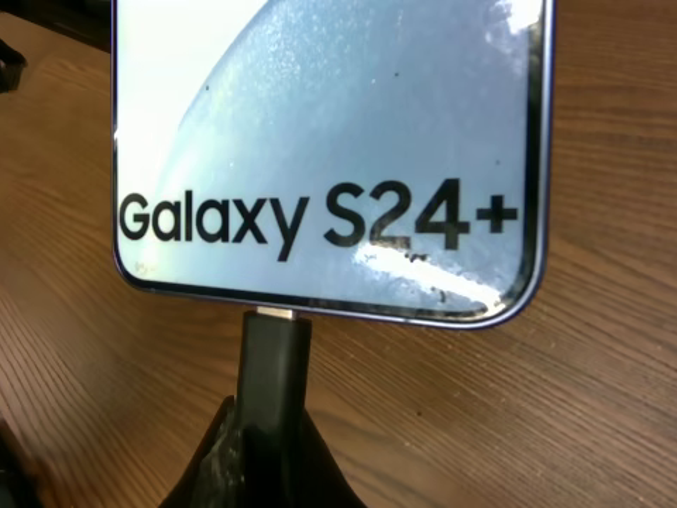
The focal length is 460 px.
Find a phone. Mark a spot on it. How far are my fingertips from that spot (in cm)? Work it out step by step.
Where the fingertips would meet: pixel (274, 419), depth ~ 9.5 cm
Phone: pixel (333, 126), depth ~ 6.7 cm
Ahead = object depth - fingertip depth = 6.7 - 9.5 = -2.8 cm
Right of the fingertips ~ 0.9 cm
Down from the fingertips ~ -5.3 cm
Distance = sqrt(ahead**2 + right**2 + down**2) = sqrt((-2.8)**2 + 0.9**2 + (-5.3)**2) = 6.1 cm
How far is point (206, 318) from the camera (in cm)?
37.3
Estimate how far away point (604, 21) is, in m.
0.336
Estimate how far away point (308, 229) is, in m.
0.070
